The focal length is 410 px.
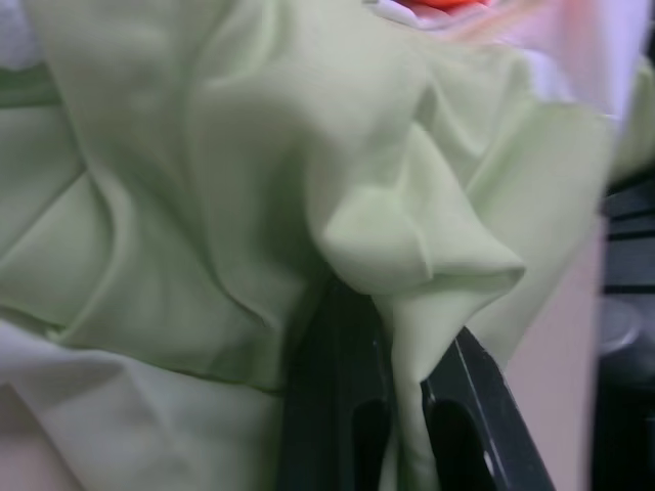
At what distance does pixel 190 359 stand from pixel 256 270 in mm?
23

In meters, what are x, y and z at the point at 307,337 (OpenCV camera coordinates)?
(-0.003, 0.014, 0.065)

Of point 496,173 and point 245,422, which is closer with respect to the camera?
point 245,422

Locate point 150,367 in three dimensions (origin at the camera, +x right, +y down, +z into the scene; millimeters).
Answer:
(-30, 21, 69)

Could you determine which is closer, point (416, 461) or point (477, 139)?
point (416, 461)

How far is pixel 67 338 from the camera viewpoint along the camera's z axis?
0.061 meters

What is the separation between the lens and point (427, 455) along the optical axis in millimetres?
65

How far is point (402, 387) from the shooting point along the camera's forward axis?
0.062 m

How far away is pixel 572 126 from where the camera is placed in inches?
4.17

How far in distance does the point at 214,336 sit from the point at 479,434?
0.047m

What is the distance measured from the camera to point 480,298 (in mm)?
72

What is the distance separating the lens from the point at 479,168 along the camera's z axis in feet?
0.338

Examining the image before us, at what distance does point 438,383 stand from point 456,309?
0.013 m

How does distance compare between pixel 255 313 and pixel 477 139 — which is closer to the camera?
pixel 255 313

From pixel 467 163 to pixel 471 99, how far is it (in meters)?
0.017

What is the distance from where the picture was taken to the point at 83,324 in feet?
0.196

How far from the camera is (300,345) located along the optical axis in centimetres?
6.5

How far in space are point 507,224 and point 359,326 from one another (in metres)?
0.051

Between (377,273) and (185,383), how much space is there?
0.135 ft

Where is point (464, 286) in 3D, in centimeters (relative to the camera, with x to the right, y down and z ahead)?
(2.4, 0.7, 7.0)

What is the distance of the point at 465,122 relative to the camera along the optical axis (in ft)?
0.323
